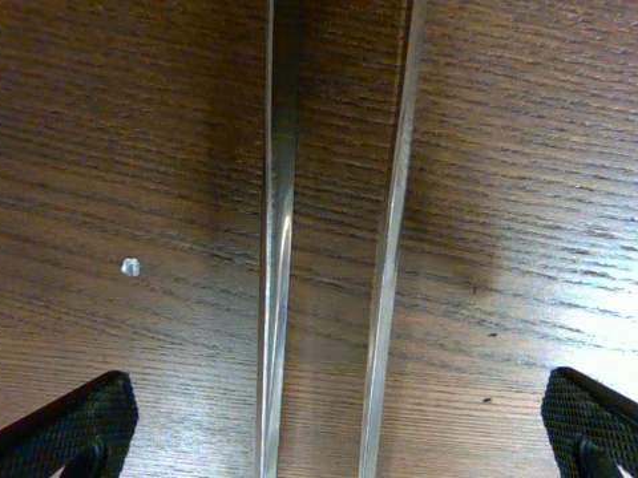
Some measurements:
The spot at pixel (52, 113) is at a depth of 3.7in.
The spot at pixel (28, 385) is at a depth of 5.4in.
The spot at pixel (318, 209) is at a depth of 3.8in.
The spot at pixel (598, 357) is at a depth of 4.4in.
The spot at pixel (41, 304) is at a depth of 4.7in.
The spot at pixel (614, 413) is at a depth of 2.7in.
